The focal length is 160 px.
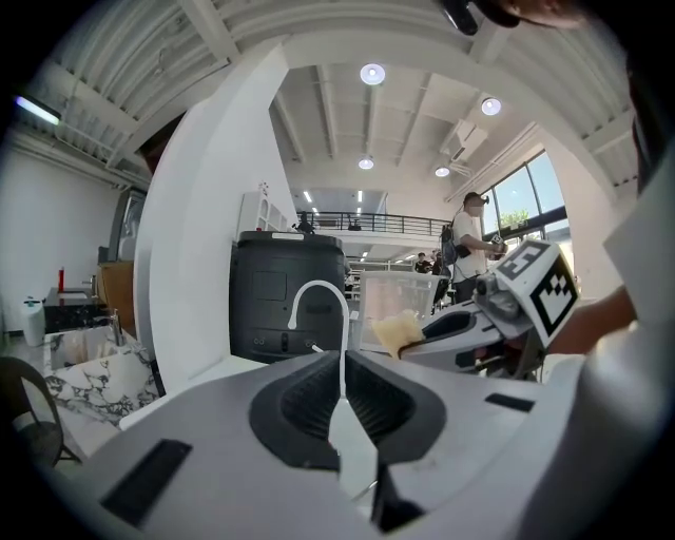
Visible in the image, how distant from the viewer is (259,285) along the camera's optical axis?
2.184 feet

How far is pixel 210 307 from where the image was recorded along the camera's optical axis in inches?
19.45

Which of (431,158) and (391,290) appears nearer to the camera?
(391,290)

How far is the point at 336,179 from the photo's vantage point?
19.273 feet

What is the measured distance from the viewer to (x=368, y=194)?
6090mm

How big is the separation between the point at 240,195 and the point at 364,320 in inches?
83.78

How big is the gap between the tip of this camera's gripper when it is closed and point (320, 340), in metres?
0.647

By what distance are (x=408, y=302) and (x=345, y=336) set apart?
571 mm

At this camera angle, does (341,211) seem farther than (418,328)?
Yes

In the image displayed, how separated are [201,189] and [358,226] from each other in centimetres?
607.5

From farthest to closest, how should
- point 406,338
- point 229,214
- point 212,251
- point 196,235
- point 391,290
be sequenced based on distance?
point 391,290 → point 229,214 → point 212,251 → point 196,235 → point 406,338

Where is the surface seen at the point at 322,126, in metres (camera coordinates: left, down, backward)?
(0.563, -5.066, -4.441)

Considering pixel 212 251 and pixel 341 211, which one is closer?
pixel 212 251

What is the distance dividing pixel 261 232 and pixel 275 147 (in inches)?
116.27

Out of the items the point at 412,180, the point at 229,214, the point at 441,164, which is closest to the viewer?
the point at 229,214

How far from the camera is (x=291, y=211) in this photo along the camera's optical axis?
3455mm

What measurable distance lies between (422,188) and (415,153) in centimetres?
143.8

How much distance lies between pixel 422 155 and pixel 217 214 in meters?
7.073

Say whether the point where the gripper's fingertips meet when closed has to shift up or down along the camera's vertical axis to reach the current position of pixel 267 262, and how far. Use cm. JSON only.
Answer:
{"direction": "up", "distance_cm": 8.7}

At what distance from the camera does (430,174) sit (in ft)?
17.888

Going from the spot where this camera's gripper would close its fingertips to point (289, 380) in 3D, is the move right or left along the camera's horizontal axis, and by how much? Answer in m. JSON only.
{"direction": "left", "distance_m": 0.031}

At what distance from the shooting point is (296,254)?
695 millimetres

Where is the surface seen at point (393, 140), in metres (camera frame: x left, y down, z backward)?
(-2.049, -4.749, -4.713)

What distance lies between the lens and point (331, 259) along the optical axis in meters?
0.749

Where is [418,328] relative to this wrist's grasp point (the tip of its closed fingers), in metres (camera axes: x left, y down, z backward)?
(-0.079, 0.011, -0.046)

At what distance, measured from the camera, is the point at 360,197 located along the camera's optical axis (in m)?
6.212

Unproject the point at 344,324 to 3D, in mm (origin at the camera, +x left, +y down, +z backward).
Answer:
(-18, 159, -443)
